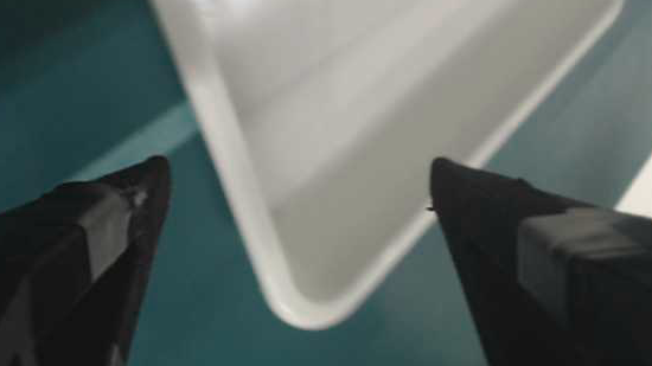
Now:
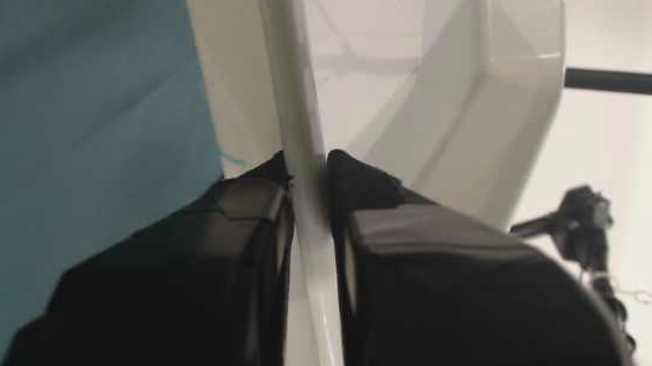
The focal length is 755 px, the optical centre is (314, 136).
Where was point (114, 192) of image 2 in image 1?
[579, 172]
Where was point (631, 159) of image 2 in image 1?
out of view
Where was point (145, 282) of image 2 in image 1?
on the gripper
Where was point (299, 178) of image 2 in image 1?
moved
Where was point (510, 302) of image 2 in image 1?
on the gripper
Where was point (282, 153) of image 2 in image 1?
moved
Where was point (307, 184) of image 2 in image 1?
moved
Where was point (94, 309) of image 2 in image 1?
on the gripper
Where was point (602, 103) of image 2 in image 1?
out of view
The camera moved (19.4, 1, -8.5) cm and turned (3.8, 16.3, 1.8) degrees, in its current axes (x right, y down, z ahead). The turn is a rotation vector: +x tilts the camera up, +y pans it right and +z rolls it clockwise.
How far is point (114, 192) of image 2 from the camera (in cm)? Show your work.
In image 1: (579, 172)
Lens distortion: small
Without the rotation = (579, 172) rotated by (-3.8, -16.3, -1.8) degrees = (356, 215)
Shift in x = 356 - 114 = 242 px
Pixels from centre = 356 - 314 = 42 px
Depth = (focal length · move right - pixels from centre · move ahead) / shift = (755 · 19.4 - 42 · (-8.5)) / 242 = (14647 - (-357)) / 242 = 15004 / 242 = 62.0 cm
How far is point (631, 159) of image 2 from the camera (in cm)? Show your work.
In image 1: out of view, so can't triangulate
Depth ≈ 138.0 cm
